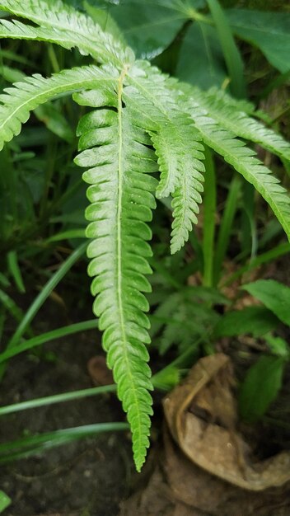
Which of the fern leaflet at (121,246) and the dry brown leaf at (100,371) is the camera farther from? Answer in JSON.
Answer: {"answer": "dry brown leaf"}
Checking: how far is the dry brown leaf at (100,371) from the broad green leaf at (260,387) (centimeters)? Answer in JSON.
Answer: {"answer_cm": 10.2}
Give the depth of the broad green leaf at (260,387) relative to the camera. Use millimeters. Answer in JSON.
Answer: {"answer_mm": 407}
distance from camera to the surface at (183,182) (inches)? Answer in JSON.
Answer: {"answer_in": 12.1}
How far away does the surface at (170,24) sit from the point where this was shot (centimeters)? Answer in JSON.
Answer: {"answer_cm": 42.7}
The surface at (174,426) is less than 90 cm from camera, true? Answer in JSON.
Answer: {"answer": true}
